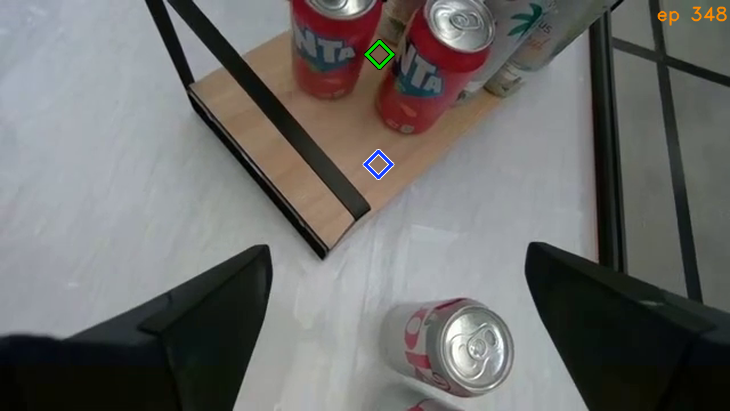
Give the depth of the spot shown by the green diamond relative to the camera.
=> The photo places the spot shown by the green diamond at a depth of 39.1 cm.
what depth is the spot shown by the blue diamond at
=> From the lens, the spot shown by the blue diamond is about 34.8 cm away.
